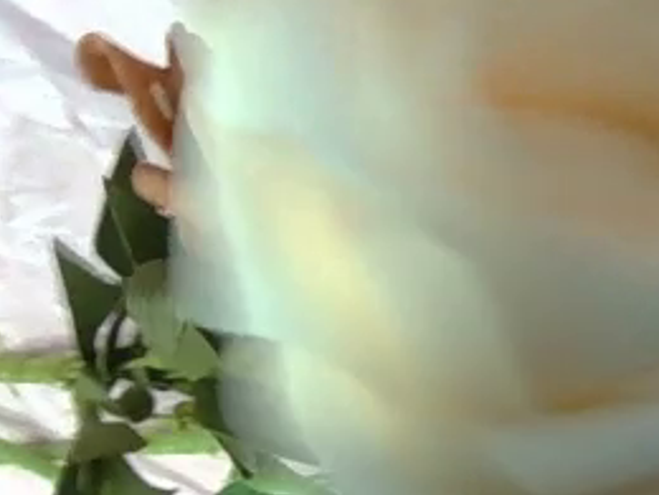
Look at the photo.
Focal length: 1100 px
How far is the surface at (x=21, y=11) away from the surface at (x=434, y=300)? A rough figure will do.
Approx. 14 centimeters.
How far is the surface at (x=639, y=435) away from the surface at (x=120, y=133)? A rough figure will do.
Approx. 14 centimeters.
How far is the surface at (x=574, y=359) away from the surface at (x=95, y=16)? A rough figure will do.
Approx. 14 centimeters.
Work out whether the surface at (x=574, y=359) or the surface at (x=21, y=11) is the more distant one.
The surface at (x=21, y=11).
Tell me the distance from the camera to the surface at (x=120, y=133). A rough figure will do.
Approx. 21 centimeters.
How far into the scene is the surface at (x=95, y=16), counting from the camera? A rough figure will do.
Approx. 20 centimeters.
